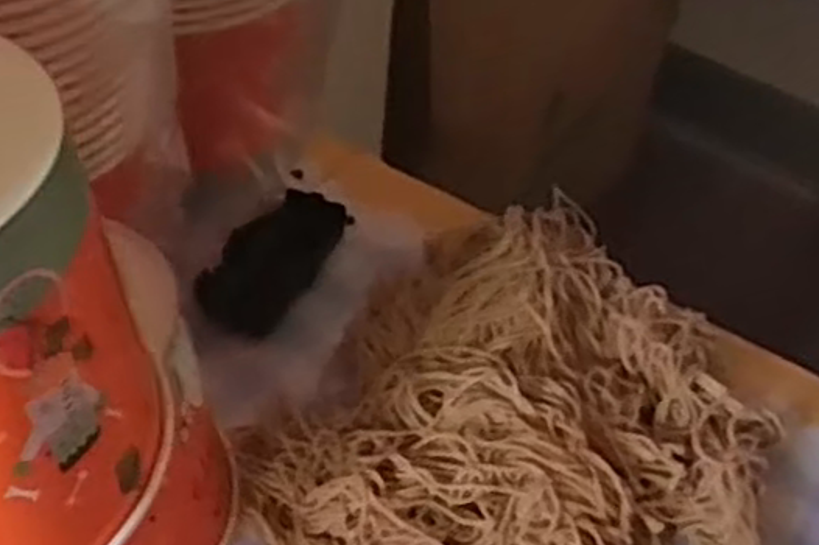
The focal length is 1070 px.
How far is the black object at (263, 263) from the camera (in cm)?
62.8
